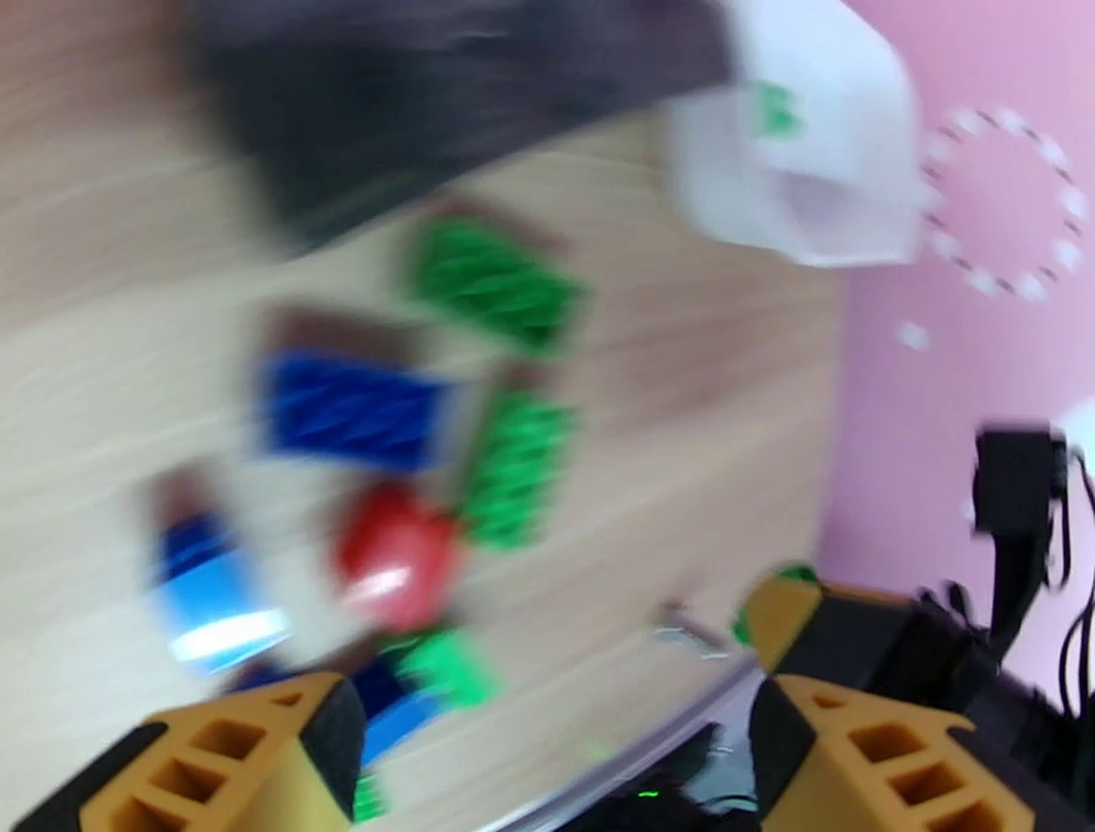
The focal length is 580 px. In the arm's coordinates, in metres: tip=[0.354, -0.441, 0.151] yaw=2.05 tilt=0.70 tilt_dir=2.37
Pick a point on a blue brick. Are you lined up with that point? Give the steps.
Blue brick: pixel (359, 411)
Where the gripper would land if lowered straight down: (315, 480)
Offset right in the image ≈ 0.012 m
Offset up in the image ≈ 0.028 m
Image right, in the arm's axes = (cos(yaw), sin(yaw)) = (cos(2.05), sin(2.05)) = (-0.461, 0.887)
Image up, in the arm's axes = (-sin(yaw), cos(yaw)) = (-0.887, -0.461)
Move = offset right * image right + offset up * image up = 0.012 * (-0.461, 0.887) + 0.028 * (-0.887, -0.461) = (-0.030, -0.002) m
Target = tip + move = (0.354, -0.441) + (-0.030, -0.002) = (0.324, -0.443) m
Length of the move = sqrt((-0.030)^2 + (-0.002)^2) = 0.030 m
Lined up (within 0.02 m)? 0.030 >= 0.02, so no
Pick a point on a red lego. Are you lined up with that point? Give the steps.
Red lego: pixel (397, 559)
Where the gripper would land if lowered straight down: (315, 480)
Offset right in the image ≈ 0.017 m
Offset up in the image ≈ -0.022 m
Image right, in the arm's axes = (cos(yaw), sin(yaw)) = (cos(2.05), sin(2.05)) = (-0.461, 0.887)
Image up, in the arm's axes = (-sin(yaw), cos(yaw)) = (-0.887, -0.461)
Move = offset right * image right + offset up * image up = 0.017 * (-0.461, 0.887) + (-0.022) * (-0.887, -0.461) = (0.012, 0.025) m
Target = tip + move = (0.354, -0.441) + (0.012, 0.025) = (0.366, -0.416) m
Length of the move = sqrt(0.012^2 + 0.025^2) = 0.028 m
Lined up (within 0.02 m)? 0.028 >= 0.02, so no
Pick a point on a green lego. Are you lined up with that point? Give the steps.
Green lego: pixel (472, 275)
Where the gripper would land if lowered straight down: (315, 480)
Offset right in the image ≈ 0.055 m
Offset up in the image ≈ 0.069 m
Image right, in the arm's axes = (cos(yaw), sin(yaw)) = (cos(2.05), sin(2.05)) = (-0.461, 0.887)
Image up, in the arm's axes = (-sin(yaw), cos(yaw)) = (-0.887, -0.461)
Move = offset right * image right + offset up * image up = 0.055 * (-0.461, 0.887) + 0.069 * (-0.887, -0.461) = (-0.087, 0.017) m
Target = tip + move = (0.354, -0.441) + (-0.087, 0.017) = (0.267, -0.424) m
Length of the move = sqrt((-0.087)^2 + 0.017^2) = 0.089 m
Lined up (within 0.02 m)? 0.089 >= 0.02, so no
